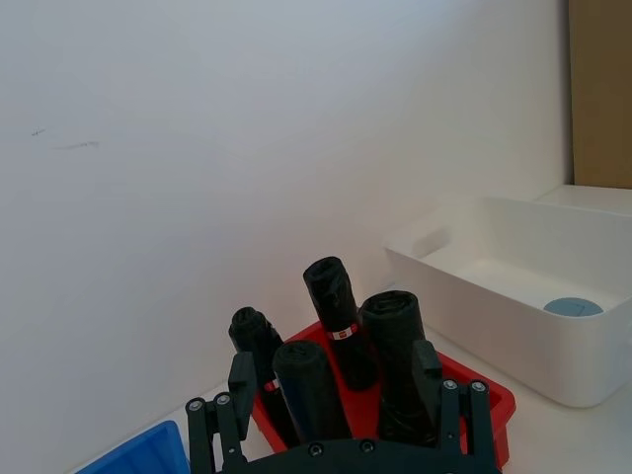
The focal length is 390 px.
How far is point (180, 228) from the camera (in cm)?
47.6
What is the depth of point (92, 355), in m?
0.451
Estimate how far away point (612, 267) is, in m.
0.453
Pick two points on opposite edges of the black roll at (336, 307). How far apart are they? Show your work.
Real span: about 15.9 cm
Edges: (319, 260), (367, 387)
Span in the image = sqrt((367 - 319)^2 + (387 - 260)^2) = 136 px
